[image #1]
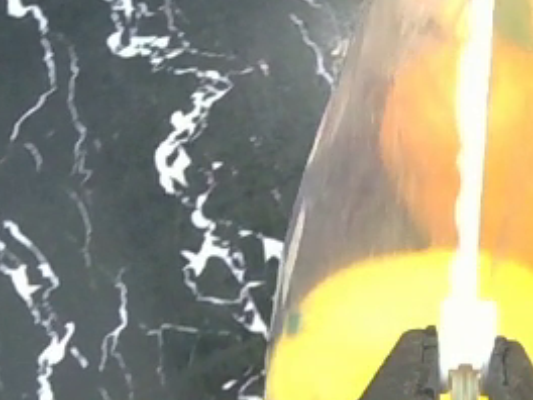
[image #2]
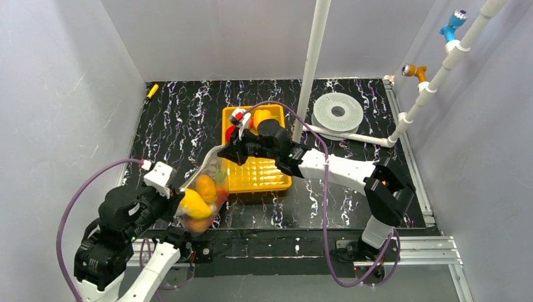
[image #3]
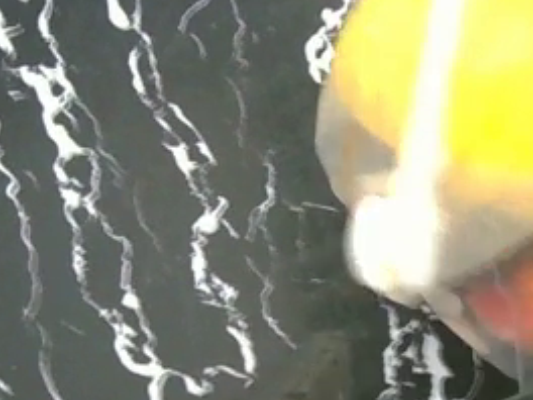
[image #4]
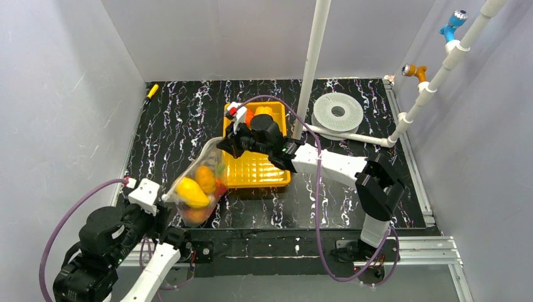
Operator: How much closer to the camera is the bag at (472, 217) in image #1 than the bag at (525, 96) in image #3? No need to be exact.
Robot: 4 inches
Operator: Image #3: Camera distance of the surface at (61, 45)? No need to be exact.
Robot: 21 inches
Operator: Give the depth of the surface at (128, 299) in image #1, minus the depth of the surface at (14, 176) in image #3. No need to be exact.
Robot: -3 inches
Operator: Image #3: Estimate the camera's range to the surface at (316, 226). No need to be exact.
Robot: 18 inches
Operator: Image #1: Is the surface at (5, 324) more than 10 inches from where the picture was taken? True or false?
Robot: true
